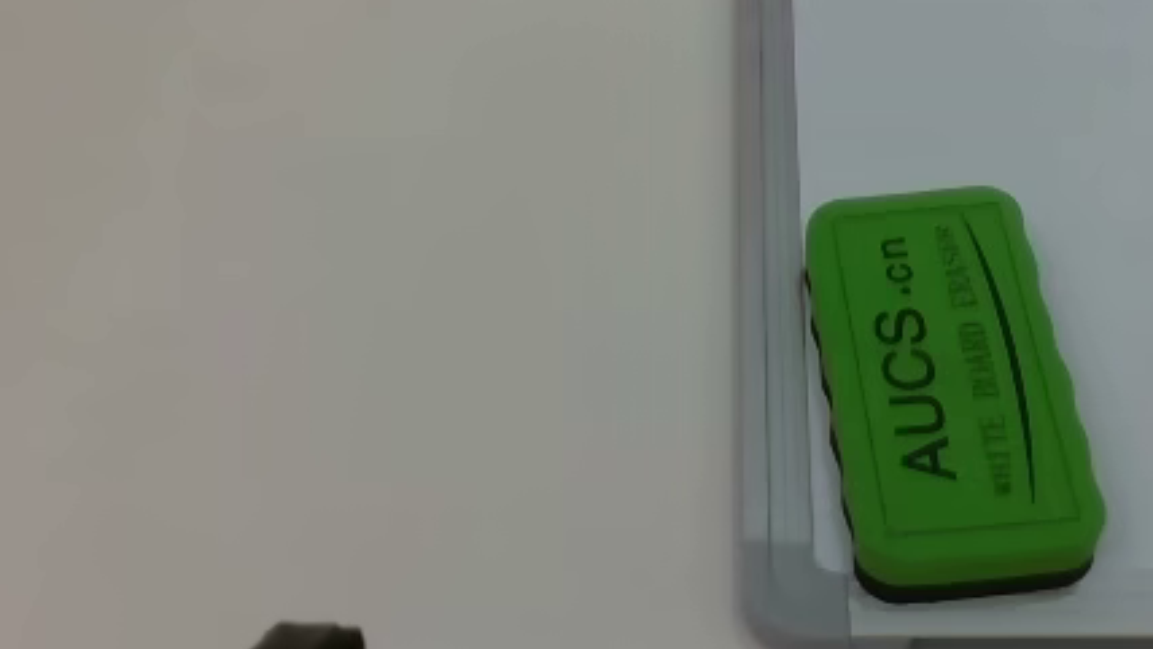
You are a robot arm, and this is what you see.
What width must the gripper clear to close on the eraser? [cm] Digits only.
5.8

